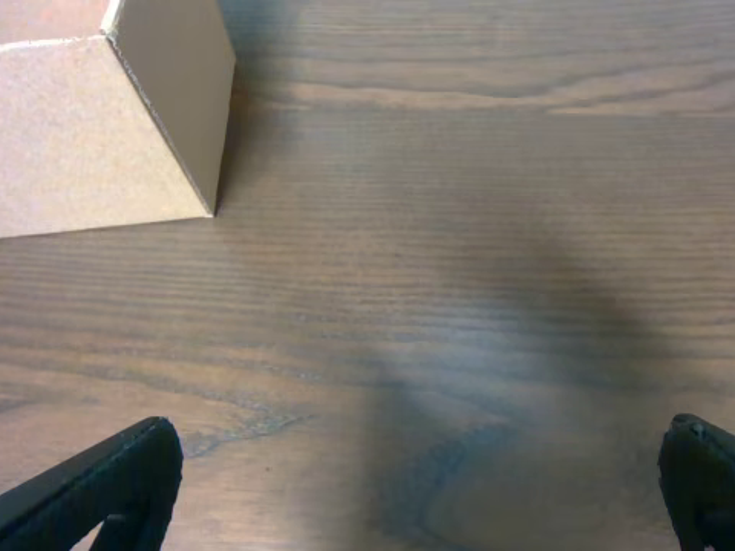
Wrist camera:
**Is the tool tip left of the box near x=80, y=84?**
no

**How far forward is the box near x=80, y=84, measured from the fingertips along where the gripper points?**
4.7 in

